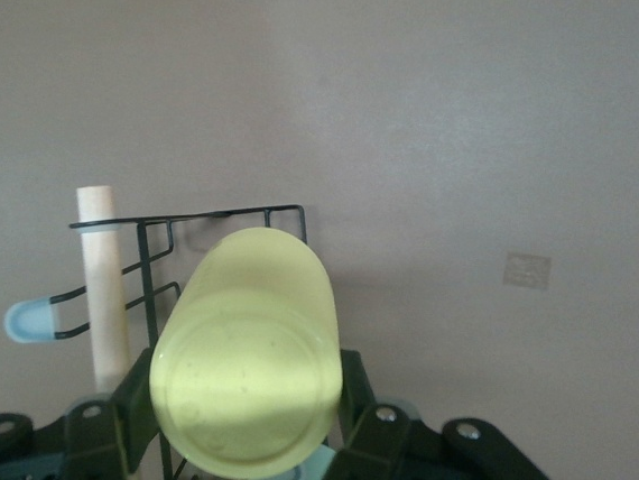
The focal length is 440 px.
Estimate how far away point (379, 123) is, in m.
0.32
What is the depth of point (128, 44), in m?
0.35
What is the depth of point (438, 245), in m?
0.31
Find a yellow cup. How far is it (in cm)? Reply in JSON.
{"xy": [247, 358], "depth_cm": 12.4}
